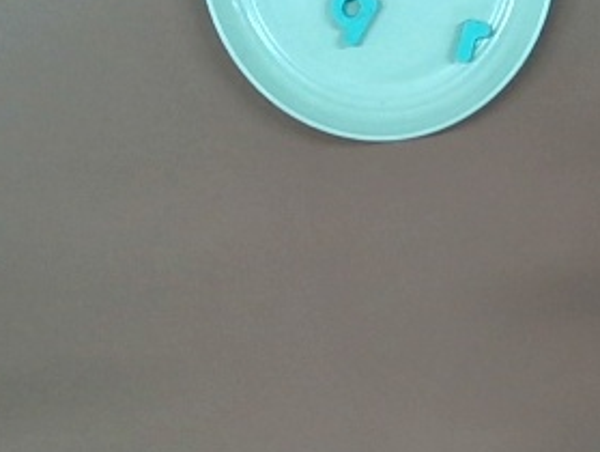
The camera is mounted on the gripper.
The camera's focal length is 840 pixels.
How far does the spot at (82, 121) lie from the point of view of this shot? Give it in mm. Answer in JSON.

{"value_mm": 547}

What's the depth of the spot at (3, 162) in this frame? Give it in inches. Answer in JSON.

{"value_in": 22.1}

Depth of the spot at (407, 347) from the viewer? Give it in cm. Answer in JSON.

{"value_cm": 56.7}

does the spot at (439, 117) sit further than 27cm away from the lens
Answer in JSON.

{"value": true}

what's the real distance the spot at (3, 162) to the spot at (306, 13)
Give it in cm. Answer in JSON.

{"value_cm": 21.5}

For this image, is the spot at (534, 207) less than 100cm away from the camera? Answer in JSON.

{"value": true}

